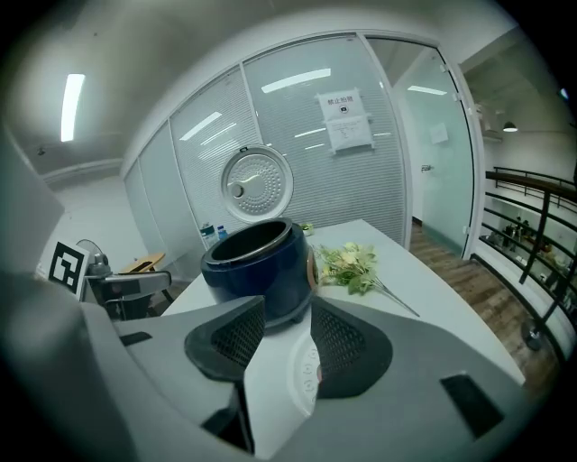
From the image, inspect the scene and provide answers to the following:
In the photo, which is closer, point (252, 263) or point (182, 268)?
point (252, 263)

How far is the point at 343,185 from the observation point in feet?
3.27

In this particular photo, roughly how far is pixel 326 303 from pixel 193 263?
2.32 meters

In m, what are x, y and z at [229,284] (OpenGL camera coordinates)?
(-0.105, -0.099, -0.229)

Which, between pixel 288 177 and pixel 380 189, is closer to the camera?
pixel 288 177

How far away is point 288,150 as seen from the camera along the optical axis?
0.99 meters

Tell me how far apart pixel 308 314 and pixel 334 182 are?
0.96 meters

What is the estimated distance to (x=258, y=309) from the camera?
0.10 metres

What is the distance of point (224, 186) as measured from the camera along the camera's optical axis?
0.45 m

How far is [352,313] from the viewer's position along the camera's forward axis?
0.236 feet

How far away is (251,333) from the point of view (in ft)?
0.28

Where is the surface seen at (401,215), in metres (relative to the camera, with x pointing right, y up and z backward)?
(0.978, 0.129, -0.954)

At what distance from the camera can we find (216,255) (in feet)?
1.13

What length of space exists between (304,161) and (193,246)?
1.77 m

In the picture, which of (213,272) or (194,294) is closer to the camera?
(213,272)

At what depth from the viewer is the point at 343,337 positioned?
6.5 centimetres

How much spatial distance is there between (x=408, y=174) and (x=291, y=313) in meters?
1.25
